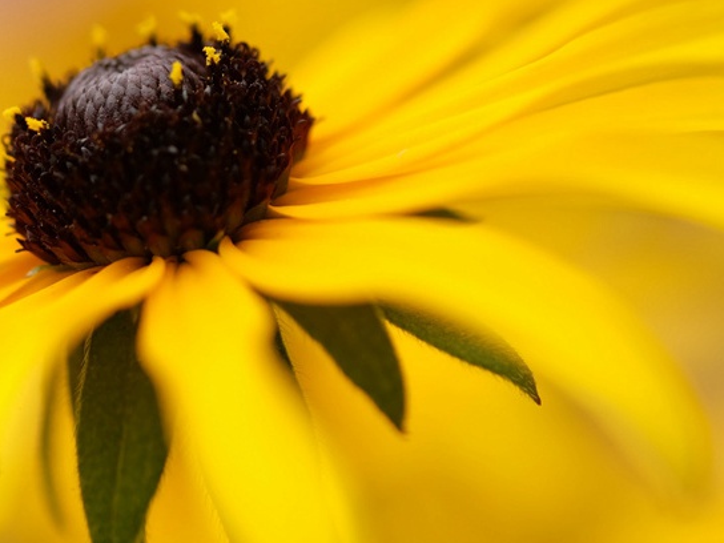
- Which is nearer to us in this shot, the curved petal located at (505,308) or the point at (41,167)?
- The curved petal located at (505,308).
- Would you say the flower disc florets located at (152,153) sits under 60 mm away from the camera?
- No.
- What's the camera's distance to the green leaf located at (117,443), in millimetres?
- About 97 mm.
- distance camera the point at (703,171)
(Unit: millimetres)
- About 94 mm.
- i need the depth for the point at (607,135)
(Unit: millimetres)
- About 98 mm.
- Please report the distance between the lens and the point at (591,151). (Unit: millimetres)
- About 97 mm.
